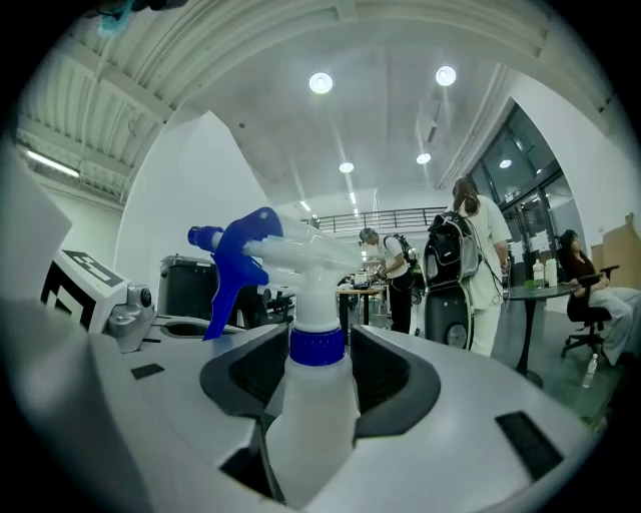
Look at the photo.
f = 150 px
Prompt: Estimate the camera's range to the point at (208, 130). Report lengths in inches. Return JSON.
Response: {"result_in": 65.5}

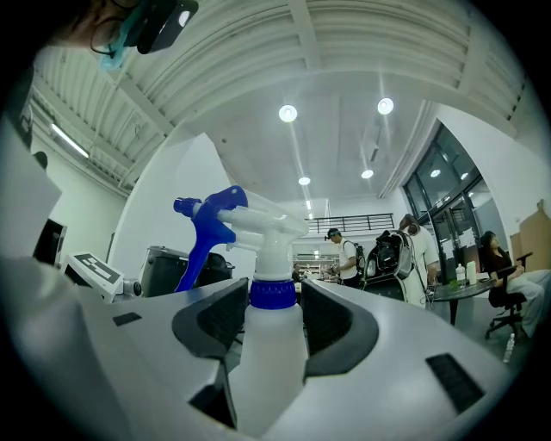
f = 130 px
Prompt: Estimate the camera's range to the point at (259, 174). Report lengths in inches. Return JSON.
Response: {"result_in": 239.4}

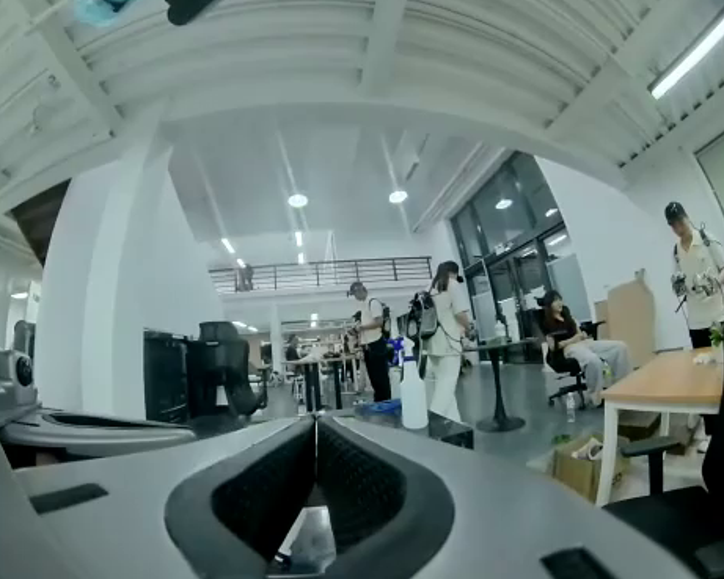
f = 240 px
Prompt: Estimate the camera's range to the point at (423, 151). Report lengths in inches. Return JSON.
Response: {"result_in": 214.3}

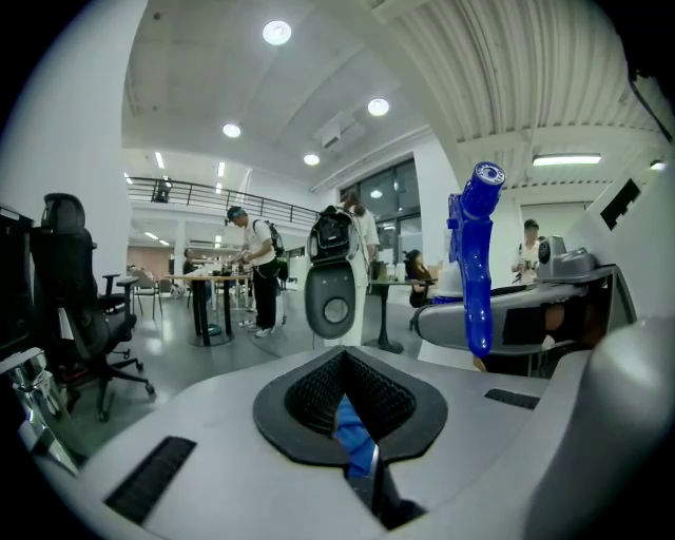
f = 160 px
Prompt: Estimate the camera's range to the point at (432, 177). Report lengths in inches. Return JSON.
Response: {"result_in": 141.5}

